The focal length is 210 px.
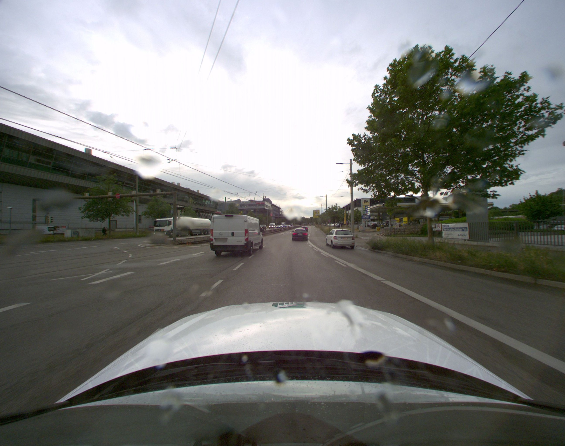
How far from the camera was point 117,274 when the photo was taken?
292 inches

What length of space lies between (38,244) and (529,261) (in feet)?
133

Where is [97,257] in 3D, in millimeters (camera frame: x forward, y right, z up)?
(13054, -11641, -2148)

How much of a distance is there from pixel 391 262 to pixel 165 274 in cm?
926

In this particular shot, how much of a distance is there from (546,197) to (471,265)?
58.9 meters

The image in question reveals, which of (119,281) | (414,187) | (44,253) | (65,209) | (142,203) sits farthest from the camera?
(142,203)

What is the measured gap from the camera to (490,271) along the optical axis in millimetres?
6877

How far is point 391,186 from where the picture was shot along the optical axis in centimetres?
1259

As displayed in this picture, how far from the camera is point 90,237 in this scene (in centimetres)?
3239

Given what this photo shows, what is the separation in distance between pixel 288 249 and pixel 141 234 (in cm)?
4614

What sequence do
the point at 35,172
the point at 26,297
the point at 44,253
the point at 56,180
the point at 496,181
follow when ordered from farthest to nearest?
the point at 56,180 > the point at 35,172 > the point at 44,253 > the point at 496,181 > the point at 26,297

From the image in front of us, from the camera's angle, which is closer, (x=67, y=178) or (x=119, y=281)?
(x=119, y=281)

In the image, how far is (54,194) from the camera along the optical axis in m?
40.4

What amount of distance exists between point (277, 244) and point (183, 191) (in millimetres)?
68500

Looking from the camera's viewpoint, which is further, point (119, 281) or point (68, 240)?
point (68, 240)

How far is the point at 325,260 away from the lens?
32.6 feet

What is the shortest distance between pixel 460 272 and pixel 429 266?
1.38 metres

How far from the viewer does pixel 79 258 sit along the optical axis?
1244cm

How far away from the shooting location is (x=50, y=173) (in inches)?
1425

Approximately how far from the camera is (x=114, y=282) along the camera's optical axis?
624 centimetres

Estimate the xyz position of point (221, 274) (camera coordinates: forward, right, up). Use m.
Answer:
(7.12, -2.20, -1.75)

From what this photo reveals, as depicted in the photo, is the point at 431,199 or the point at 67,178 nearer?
the point at 431,199

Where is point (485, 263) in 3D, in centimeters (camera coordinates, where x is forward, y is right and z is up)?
(724, 682, -141)
